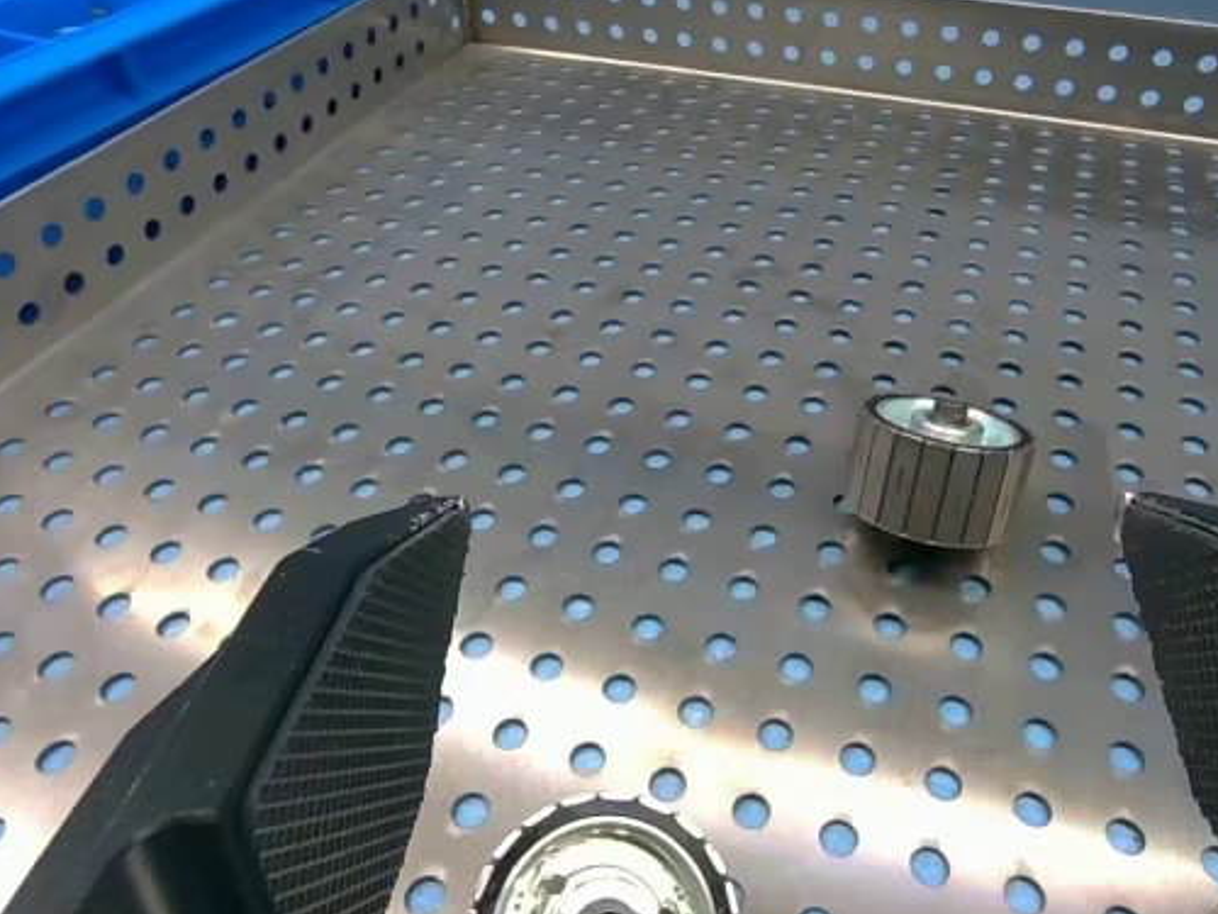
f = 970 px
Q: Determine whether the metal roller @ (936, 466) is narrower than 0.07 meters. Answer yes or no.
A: yes
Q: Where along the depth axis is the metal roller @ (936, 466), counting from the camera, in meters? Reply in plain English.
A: Along the camera's viewing axis, the metal roller @ (936, 466) is 0.196 meters out.
